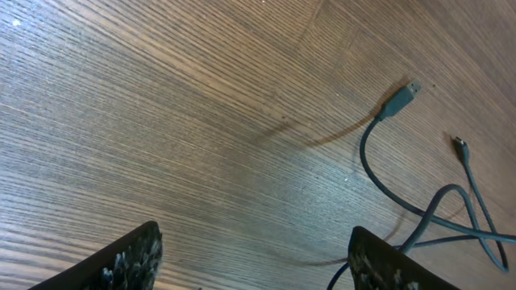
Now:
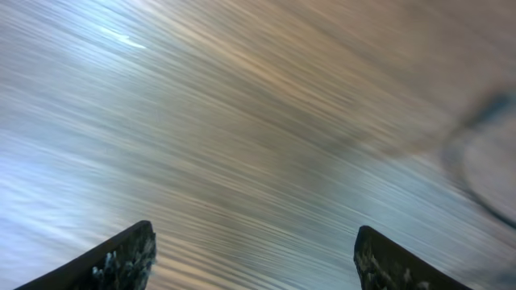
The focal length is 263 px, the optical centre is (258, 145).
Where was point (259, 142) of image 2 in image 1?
[174, 133]
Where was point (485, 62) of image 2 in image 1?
[387, 58]
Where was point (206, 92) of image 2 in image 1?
[111, 80]
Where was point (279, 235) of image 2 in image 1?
[201, 227]
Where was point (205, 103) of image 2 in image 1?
[111, 92]
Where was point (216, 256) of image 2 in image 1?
hidden
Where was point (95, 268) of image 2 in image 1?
on the gripper
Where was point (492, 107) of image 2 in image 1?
[393, 99]
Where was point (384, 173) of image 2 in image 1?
[302, 161]
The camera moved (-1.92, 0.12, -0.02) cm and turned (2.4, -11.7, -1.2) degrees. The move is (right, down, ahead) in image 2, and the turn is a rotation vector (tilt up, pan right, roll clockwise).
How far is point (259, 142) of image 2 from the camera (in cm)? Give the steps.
Same point in image 1: (174, 133)
Lens distortion: small
Corrected for the turn = (174, 133) rotated by (-2.4, 11.7, 1.2) degrees = (231, 143)
Shift in x = 231 - 259 = -28 px
Pixels from centre = 231 - 258 = -27 px
Depth = (focal length * move right - pixels from centre * move ahead) / shift = (263 * (-1.92) - (-27) * (-0.02)) / (-28) = (-504.96 - 0.54) / (-28) = -505.5 / (-28) = 18.1 cm
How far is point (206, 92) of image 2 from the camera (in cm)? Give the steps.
Same point in image 1: (111, 80)
Lens distortion: small
Corrected for the turn = (111, 80) rotated by (-2.4, 11.7, 1.2) degrees = (177, 94)
Shift in x = 177 - 206 = -29 px
Pixels from centre = 177 - 258 = -81 px
Depth = (focal length * move right - pixels from centre * move ahead) / shift = (263 * (-1.92) - (-81) * (-0.02)) / (-29) = (-504.96 - 1.62) / (-29) = -506.58 / (-29) = 17.5 cm
